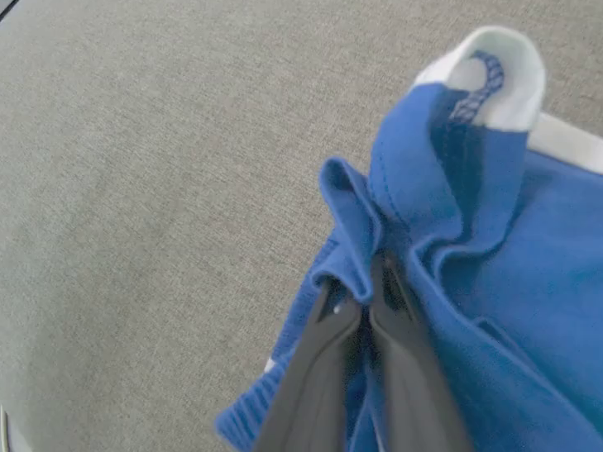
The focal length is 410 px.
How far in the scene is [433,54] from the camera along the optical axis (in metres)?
0.188

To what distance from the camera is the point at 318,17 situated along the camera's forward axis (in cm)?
22.7

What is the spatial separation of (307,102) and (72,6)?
0.852ft

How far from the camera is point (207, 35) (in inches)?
10.09

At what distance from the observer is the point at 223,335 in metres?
0.185

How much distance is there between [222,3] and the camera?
0.266 m

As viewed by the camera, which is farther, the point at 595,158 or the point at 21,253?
the point at 21,253

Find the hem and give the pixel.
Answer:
(505, 71)

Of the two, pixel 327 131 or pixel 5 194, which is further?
pixel 5 194

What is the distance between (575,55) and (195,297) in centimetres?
20.1

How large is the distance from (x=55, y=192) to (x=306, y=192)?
0.166m

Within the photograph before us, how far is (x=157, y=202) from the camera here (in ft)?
0.728

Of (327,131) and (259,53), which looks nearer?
(327,131)

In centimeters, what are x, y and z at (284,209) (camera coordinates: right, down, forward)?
(-0.8, -0.7, 18.8)

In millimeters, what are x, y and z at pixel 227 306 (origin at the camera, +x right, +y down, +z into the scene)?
(-32, 35, 188)

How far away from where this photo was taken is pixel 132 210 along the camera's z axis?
9.03 inches

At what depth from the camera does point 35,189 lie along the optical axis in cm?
27.4

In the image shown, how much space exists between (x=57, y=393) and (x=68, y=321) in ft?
0.114
